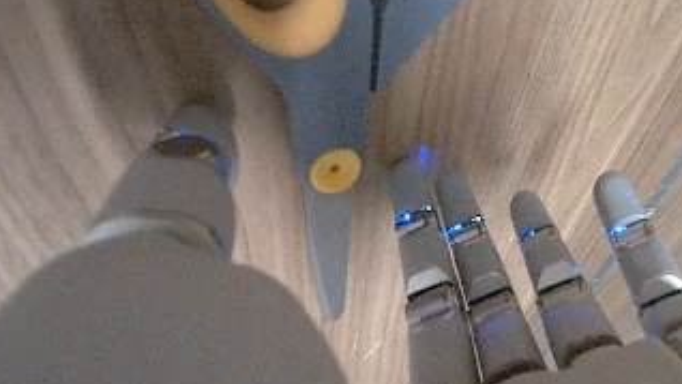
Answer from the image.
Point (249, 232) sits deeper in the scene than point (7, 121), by 2.0 in.
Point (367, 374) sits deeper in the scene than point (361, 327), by 1.9 in.
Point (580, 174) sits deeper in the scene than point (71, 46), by 4.5 in.
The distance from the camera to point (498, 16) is 6.1 in.
